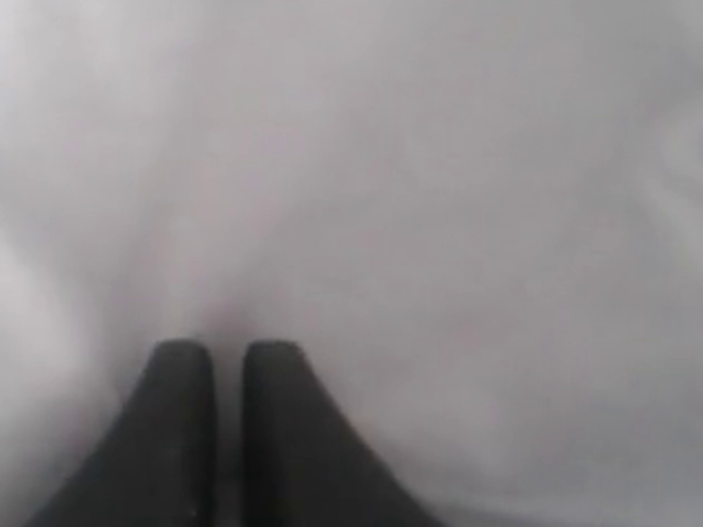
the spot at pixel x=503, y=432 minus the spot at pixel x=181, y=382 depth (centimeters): 2.3
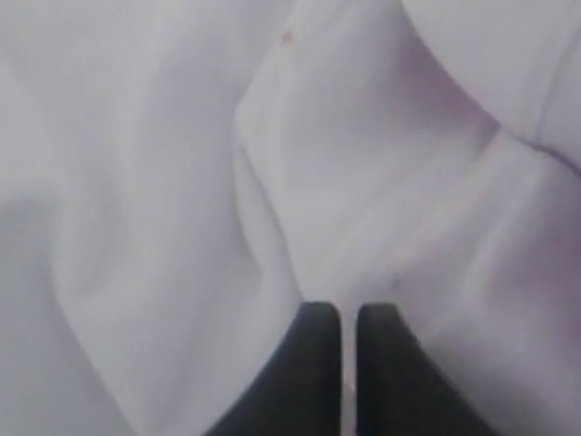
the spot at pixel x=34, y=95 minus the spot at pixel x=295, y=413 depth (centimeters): 8.1
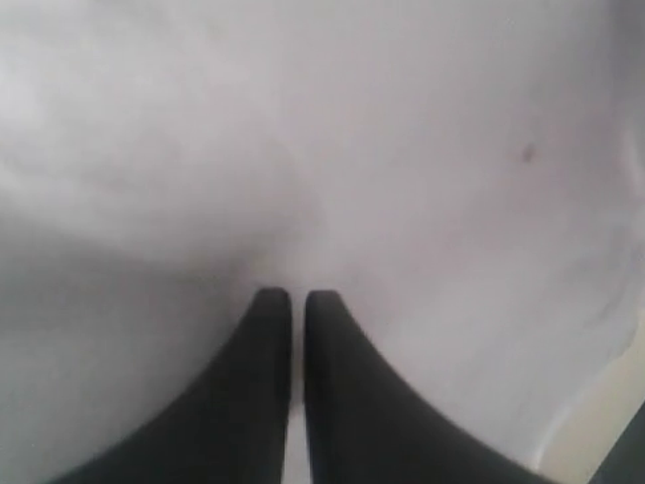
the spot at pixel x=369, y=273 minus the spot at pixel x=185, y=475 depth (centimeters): 8.0
